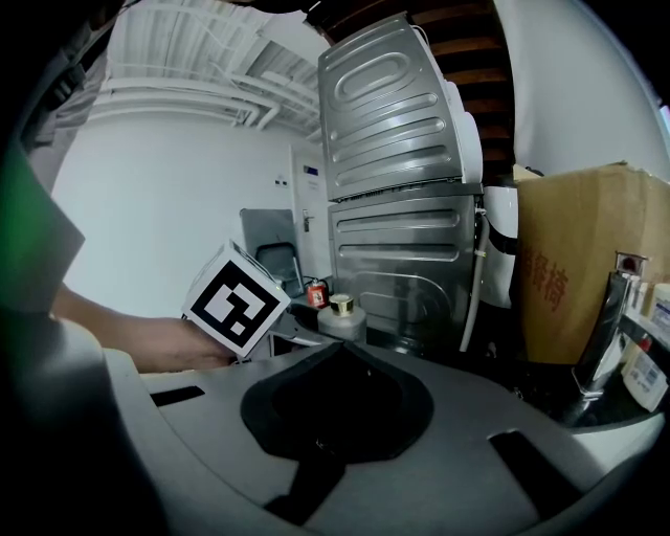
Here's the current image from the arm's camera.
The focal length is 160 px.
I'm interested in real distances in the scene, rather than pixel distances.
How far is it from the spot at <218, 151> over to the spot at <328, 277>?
About 2.226 metres
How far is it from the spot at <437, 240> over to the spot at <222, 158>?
About 2.041 metres
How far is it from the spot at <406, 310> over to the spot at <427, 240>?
About 0.235 metres
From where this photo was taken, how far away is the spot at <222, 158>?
About 1.249 metres
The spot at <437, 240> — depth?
About 0.391 metres
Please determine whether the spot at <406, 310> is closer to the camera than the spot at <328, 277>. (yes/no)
Yes
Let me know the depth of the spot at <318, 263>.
About 2.448 metres
